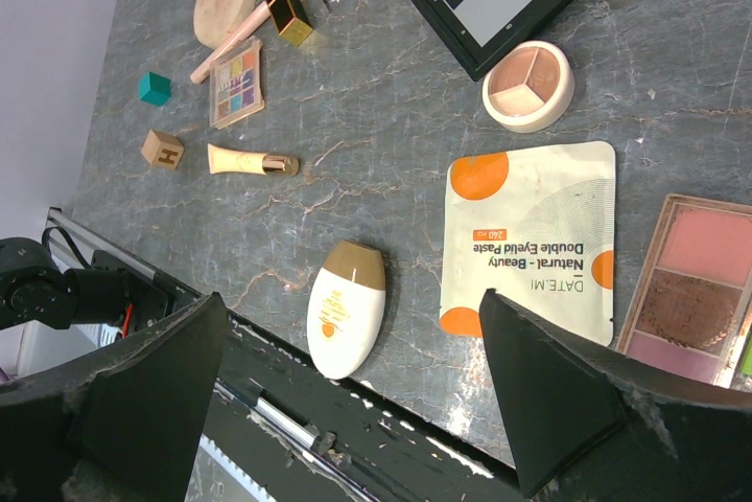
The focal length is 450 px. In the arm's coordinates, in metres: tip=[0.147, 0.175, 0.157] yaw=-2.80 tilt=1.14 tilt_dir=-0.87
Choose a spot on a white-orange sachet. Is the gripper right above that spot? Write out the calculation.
White-orange sachet: pixel (533, 241)
Spot straight below the gripper: (507, 307)
Offset right in the image: about 0.018 m
Offset up in the image: about 0.037 m
Image right, in the arm's axes = (cos(yaw), sin(yaw)) = (cos(-2.80), sin(-2.80)) = (-0.942, -0.335)
Image up, in the arm's axes = (-sin(yaw), cos(yaw)) = (0.335, -0.942)
Move = offset right * image right + offset up * image up = 0.018 * (-0.942, -0.335) + 0.037 * (0.335, -0.942) = (-0.005, -0.041) m
Goal = tip + move = (0.147, 0.175) + (-0.005, -0.041) = (0.142, 0.134) m
Length of the move = sqrt((-0.005)^2 + (-0.041)^2) = 0.041 m
Lined up (within 0.02 m)? 0.041 >= 0.02, so no
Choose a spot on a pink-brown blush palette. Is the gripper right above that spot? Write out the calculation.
Pink-brown blush palette: pixel (705, 288)
Spot straight below the gripper: (507, 307)
Offset right in the image: about 0.095 m
Offset up in the image: about 0.008 m
Image right, in the arm's axes = (cos(yaw), sin(yaw)) = (cos(-2.80), sin(-2.80)) = (-0.942, -0.335)
Image up, in the arm's axes = (-sin(yaw), cos(yaw)) = (0.335, -0.942)
Move = offset right * image right + offset up * image up = 0.095 * (-0.942, -0.335) + 0.008 * (0.335, -0.942) = (-0.087, -0.039) m
Goal = tip + move = (0.147, 0.175) + (-0.087, -0.039) = (0.060, 0.136) m
Length of the move = sqrt((-0.087)^2 + (-0.039)^2) = 0.095 m
Lined up (within 0.02 m)? 0.095 >= 0.02, so no
